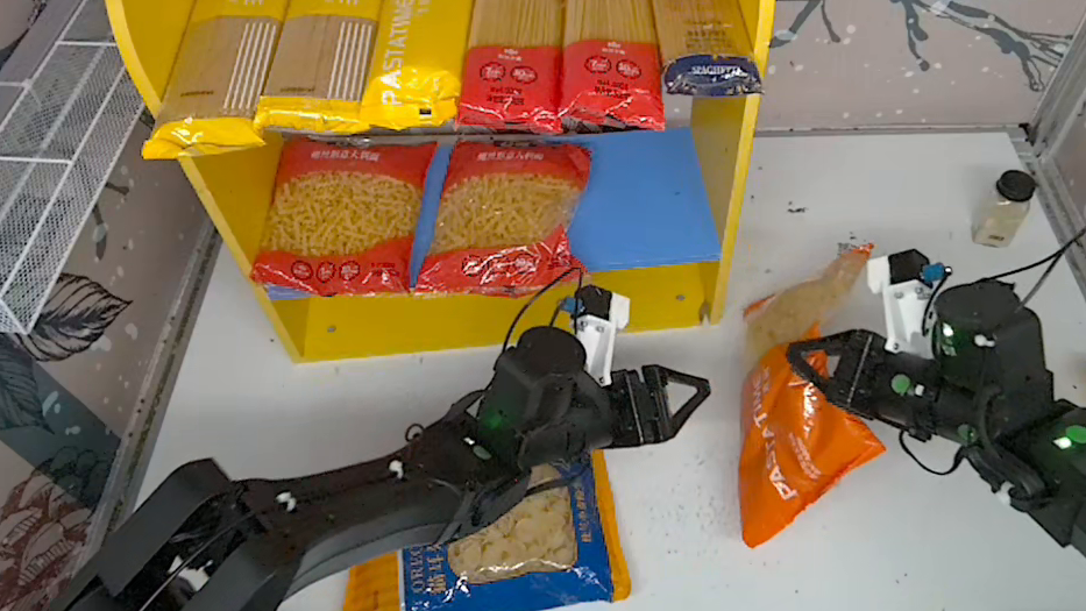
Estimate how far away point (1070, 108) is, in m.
1.216
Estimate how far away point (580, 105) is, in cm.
65.9
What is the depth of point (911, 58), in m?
1.193
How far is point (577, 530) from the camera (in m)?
0.835
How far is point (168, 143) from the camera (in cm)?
65.4
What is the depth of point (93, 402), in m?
0.947
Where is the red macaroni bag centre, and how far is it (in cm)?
(342, 217), 91.1 cm
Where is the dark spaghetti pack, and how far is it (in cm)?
(708, 49), 69.8 cm
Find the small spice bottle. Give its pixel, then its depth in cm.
(998, 224), 105.8 cm
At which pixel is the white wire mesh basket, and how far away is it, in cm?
(56, 151), 79.5 cm
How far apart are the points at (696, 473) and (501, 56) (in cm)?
50.2
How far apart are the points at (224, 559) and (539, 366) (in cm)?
25.2
